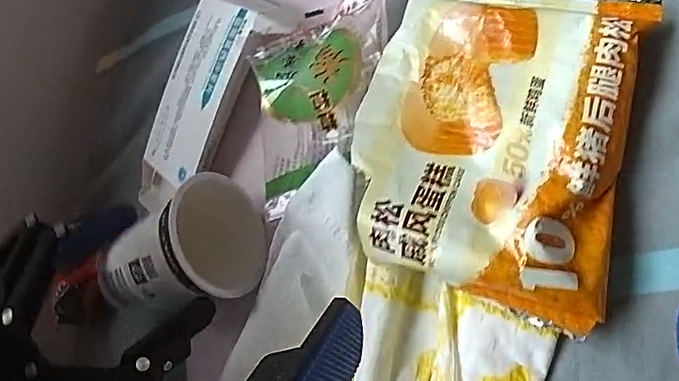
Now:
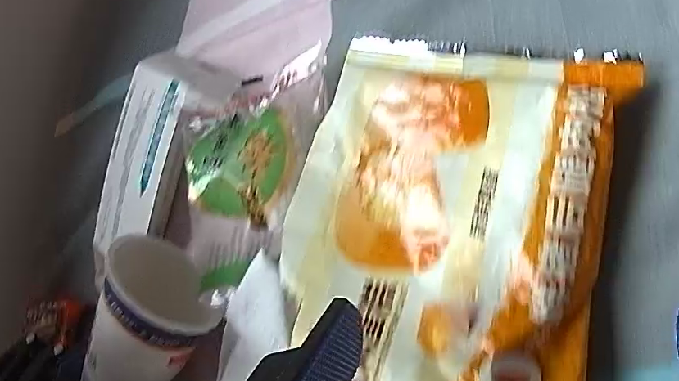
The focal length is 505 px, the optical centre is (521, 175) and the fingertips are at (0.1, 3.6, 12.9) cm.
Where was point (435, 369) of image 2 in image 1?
[486, 231]
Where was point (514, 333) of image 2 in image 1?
[555, 202]
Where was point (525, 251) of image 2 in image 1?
[566, 138]
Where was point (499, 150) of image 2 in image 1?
[545, 61]
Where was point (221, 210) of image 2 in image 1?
[290, 116]
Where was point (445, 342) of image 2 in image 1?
[495, 210]
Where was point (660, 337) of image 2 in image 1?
[671, 223]
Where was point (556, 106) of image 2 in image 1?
[593, 30]
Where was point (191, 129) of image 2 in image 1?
[254, 55]
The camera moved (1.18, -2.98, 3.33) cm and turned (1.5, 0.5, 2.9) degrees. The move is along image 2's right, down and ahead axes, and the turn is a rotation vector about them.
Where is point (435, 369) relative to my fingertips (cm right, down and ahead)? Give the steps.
Match in image 1: (486, 231)
Lens distortion: too large to triangulate
Estimated depth ≈ 12.8 cm
Right of the camera ≈ -2.3 cm
Down from the camera ≈ 5.2 cm
Offset = (right, down, depth) - fingertips = (-2.3, 5.2, 12.8) - (0.1, 3.6, 12.9) = (-2.4, 1.6, -0.1) cm
Would closing now pinch that exact spot? maybe
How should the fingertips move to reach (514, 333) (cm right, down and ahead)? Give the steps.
Match in image 1: (555, 202)
Lens distortion: small
With the camera's turn undone = (555, 202) rotated by (-1.5, -0.5, -2.9) degrees = (552, 214)
Parallax in y = 214 - 333 = -119 px
Pixels from centre = 214 - 175 = 39 px
Depth = (focal length · move down - pixels from centre · move ahead) / parallax = (505 · (-2.98) - 39 · 3.33) / (-119) = (-1504.9 - 129.87) / (-119) = -1634.77 / (-119) = 13.7 cm
Right of the camera ≈ -0.2 cm
Down from the camera ≈ 4.5 cm
Offset = (right, down, depth) - fingertips = (-0.2, 4.5, 13.7) - (0.1, 3.6, 12.9) = (-0.3, 0.9, 0.8) cm
Would closing now pinch that exact spot? maybe
